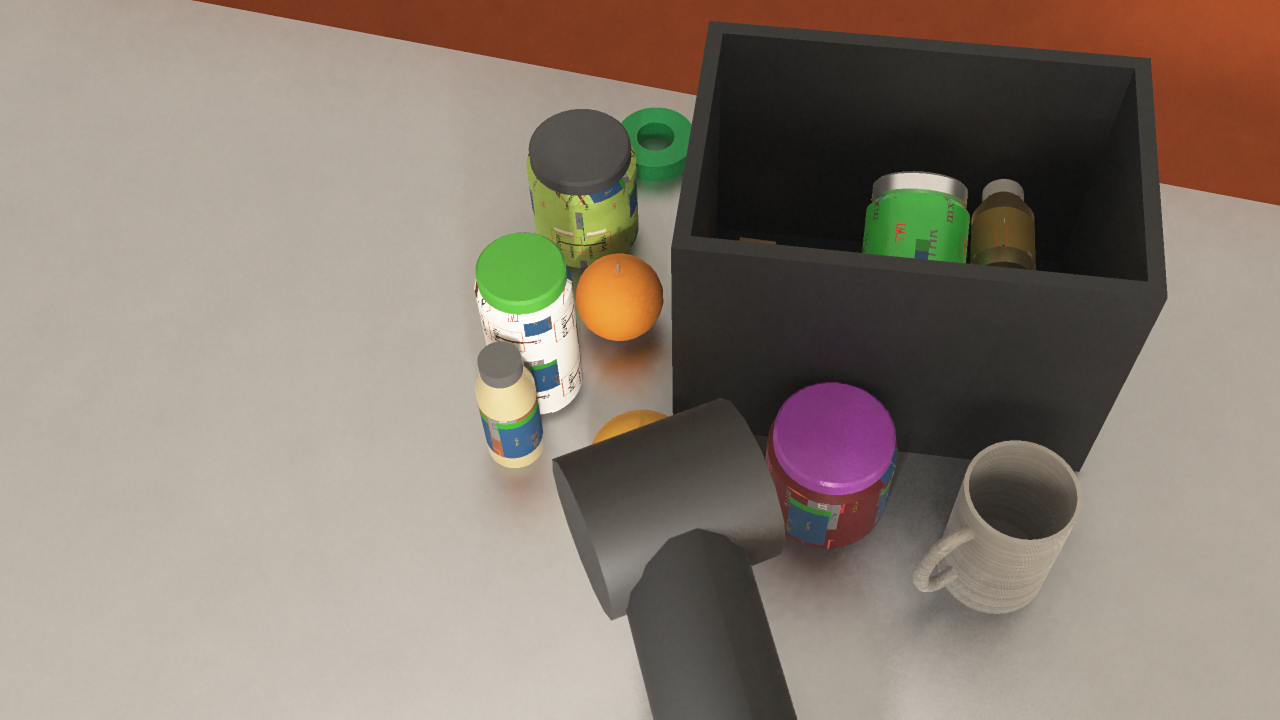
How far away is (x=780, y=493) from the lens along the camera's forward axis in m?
0.95

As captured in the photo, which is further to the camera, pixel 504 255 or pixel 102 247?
pixel 102 247

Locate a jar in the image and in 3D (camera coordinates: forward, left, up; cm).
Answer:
[831,463], at (91.9, -12.7, -6.8)

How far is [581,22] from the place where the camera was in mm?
1613

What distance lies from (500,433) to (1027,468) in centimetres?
36.3

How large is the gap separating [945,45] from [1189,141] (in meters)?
0.68

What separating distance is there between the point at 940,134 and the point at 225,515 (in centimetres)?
59.2

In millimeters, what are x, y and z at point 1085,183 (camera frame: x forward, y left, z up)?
(1035, -332, 131)

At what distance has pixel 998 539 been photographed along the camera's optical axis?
2.859ft

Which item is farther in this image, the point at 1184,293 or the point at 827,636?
the point at 1184,293

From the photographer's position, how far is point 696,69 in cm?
162.5

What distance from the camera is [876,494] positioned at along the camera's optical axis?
0.93 m

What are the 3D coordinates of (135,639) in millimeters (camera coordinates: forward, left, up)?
(965, 350, -194)

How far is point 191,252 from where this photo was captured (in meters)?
1.15

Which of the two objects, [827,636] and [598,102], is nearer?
[827,636]

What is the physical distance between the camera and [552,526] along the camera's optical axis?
1004 millimetres

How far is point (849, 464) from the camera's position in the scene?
3.013 feet

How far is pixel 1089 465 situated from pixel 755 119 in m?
0.35
